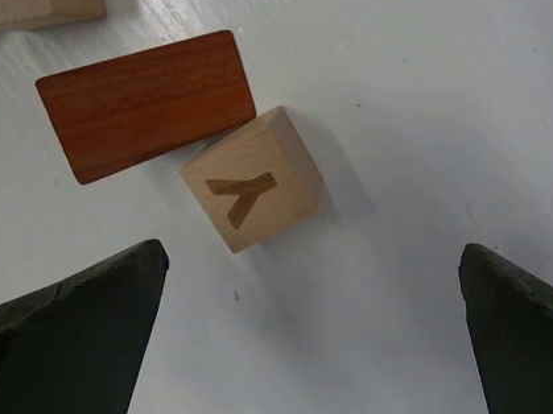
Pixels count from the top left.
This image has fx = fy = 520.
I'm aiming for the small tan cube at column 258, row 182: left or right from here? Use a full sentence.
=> Relative to the gripper, the small tan cube at column 258, row 182 is on the left.
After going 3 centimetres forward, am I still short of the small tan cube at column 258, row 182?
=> no
